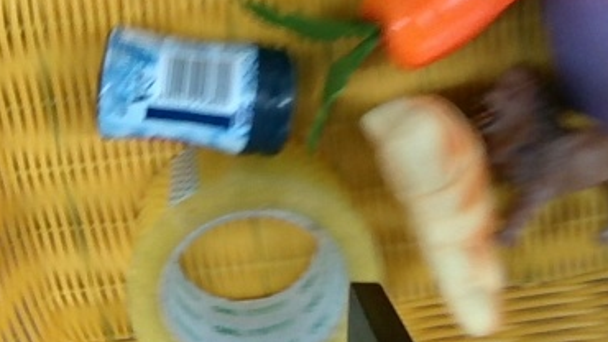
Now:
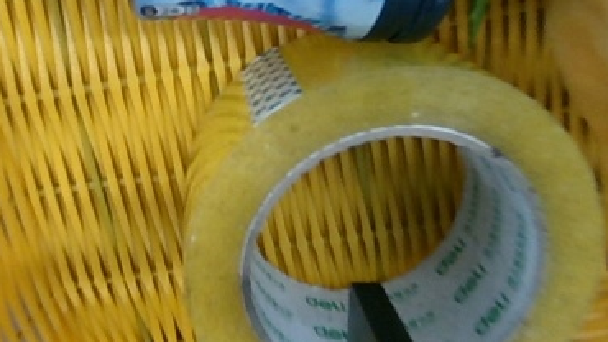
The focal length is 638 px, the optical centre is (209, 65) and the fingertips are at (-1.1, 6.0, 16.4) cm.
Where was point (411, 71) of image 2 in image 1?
[262, 179]
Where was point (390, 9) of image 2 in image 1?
[252, 141]
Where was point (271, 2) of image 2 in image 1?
[180, 136]
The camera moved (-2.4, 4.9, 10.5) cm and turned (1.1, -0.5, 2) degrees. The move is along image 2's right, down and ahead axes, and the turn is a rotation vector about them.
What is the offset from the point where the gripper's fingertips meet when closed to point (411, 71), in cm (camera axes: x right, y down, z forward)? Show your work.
Match in image 1: (262, 179)
Lens distortion: small
Without the rotation = (262, 179) rotated by (-1.1, 0.5, -2) degrees = (272, 190)
Disparity in x = 272 − 411 = -139 px
Pixels from centre = 272 − 209 = 63 px
Depth = (focal length × move right − pixels from centre × move ahead) ÷ disparity = (638 × (-2.4) − 63 × 10.5) ÷ (-139) = (-1531.2 − 661.5) ÷ (-139) = -2192.7 ÷ (-139) = 15.8 cm
Right of the camera = (x − centre x) × depth ÷ focal length = (411 − 209) × 15.8 ÷ 638 = 5.0 cm
Down from the camera = (y − centre y) × depth ÷ focal length = (71 − 65) × 15.8 ÷ 638 = 0.1 cm
From the fingertips = (right, down, depth) − fingertips = (5.0, 0.1, 15.8) − (-1.1, 6.0, 16.4) = (6.1, -5.9, -0.6) cm
Would the fingertips close on that exact spot? no
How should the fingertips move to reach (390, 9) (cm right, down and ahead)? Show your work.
Match in image 1: (252, 141)
Lens distortion: small
Without the rotation = (252, 141) rotated by (-1.1, 0.5, -2) degrees = (261, 152)
Disparity in y = 152 − 9 = 143 px
Pixels from centre = 152 − 65 = 87 px
Depth = (focal length × move down − pixels from centre × move ahead) ÷ disparity = (638 × 4.9 − 87 × 10.5) ÷ 143 = (3126.2 − 913.5) ÷ 143 = 2212.7 ÷ 143 = 15.5 cm
Right of the camera = (x − centre x) × depth ÷ focal length = (390 − 209) × 15.5 ÷ 638 = 4.4 cm
Down from the camera = (y − centre y) × depth ÷ focal length = (9 − 65) × 15.5 ÷ 638 = -1.4 cm
From the fingertips = (right, down, depth) − fingertips = (4.4, -1.4, 15.5) − (-1.1, 6.0, 16.4) = (5.5, -7.4, -0.9) cm
Would the fingertips close on that exact spot? no
